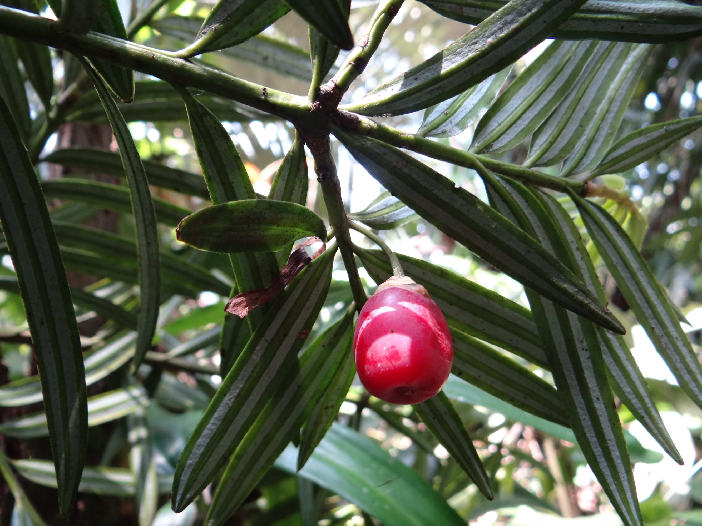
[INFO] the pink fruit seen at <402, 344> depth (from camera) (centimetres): 9
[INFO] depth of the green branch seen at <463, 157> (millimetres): 111
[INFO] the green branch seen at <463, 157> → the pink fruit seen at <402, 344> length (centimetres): 4
